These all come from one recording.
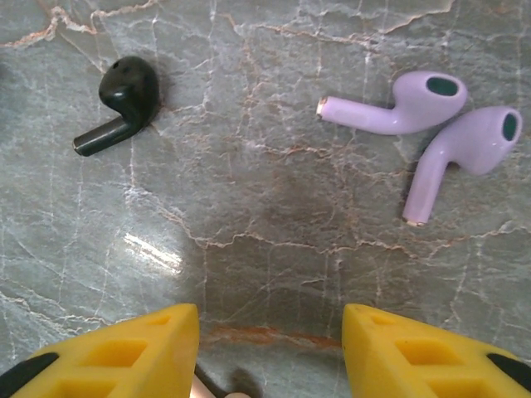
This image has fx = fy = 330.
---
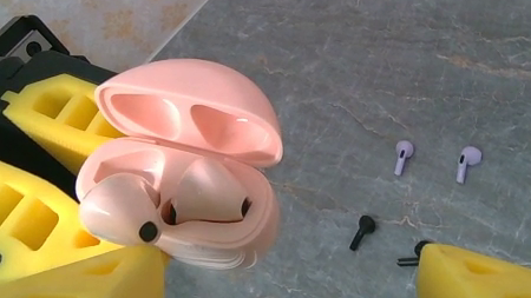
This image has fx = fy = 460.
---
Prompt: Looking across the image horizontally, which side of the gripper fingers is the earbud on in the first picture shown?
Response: Left

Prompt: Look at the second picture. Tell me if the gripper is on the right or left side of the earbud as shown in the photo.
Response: Left

